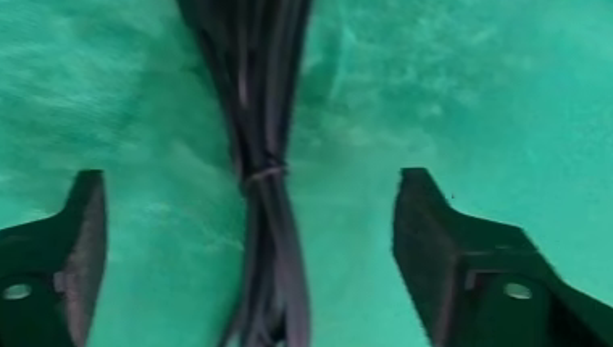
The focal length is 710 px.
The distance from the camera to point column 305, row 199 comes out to 18.3 centimetres.
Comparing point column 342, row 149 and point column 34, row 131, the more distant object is point column 342, row 149.
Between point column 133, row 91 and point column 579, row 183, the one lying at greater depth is point column 579, row 183.
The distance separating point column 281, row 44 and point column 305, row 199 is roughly 4.4 centimetres.
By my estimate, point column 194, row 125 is 16.6 centimetres from the camera.
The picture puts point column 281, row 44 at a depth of 15.6 centimetres.
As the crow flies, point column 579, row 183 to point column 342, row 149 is 7.2 centimetres.
